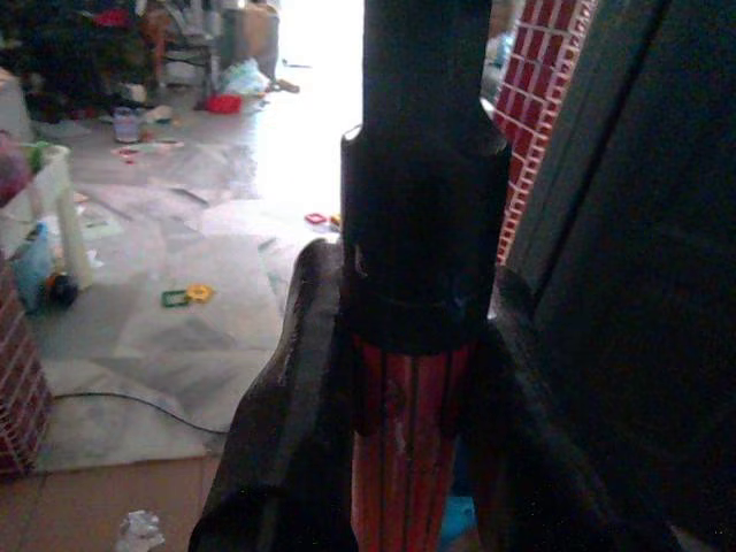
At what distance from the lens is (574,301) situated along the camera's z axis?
0.885 m

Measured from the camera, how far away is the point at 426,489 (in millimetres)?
94

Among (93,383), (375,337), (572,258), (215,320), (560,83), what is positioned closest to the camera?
(375,337)

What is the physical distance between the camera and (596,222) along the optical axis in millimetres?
806

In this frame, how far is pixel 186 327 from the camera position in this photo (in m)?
1.237

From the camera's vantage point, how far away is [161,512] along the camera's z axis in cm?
83.7

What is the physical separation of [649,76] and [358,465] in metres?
0.795

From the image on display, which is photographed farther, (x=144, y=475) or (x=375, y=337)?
(x=144, y=475)

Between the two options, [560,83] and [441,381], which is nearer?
[441,381]

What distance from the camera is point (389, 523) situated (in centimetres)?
9.6

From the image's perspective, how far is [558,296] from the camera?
2.941 feet

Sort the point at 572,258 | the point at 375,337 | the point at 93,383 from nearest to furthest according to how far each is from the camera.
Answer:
the point at 375,337, the point at 572,258, the point at 93,383

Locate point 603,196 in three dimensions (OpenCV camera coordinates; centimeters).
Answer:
(38.8, -13.2, 78.2)

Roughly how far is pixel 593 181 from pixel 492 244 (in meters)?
0.808

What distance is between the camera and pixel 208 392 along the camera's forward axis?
3.508 feet

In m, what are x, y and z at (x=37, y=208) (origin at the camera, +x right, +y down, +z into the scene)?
(-0.697, -0.138, 0.974)

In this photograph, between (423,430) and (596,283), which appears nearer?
(423,430)

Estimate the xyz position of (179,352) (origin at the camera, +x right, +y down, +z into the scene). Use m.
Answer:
(-0.474, 0.193, 1.159)

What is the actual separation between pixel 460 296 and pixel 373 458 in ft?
0.128

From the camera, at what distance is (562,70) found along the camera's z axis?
68.9 centimetres

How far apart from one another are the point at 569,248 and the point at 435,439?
840mm

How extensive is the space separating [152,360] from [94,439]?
0.753 ft

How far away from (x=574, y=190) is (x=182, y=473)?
890 millimetres
